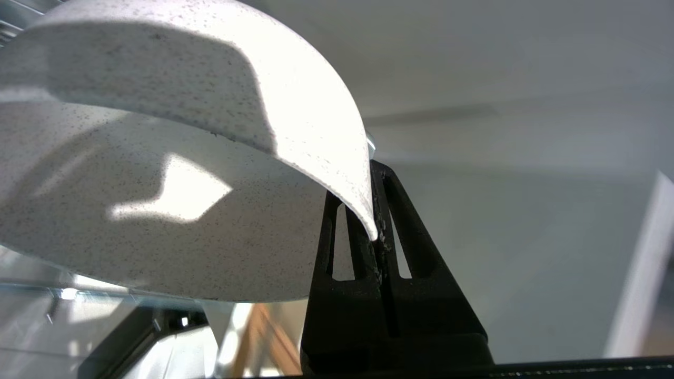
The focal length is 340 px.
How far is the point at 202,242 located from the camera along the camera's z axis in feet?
0.61

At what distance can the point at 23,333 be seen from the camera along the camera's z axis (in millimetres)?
664

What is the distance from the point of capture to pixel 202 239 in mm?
187

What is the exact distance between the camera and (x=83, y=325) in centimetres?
71.4

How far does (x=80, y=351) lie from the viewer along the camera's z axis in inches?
28.24

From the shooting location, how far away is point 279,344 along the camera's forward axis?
300mm

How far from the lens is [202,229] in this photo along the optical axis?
187 millimetres

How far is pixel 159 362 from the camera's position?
554mm
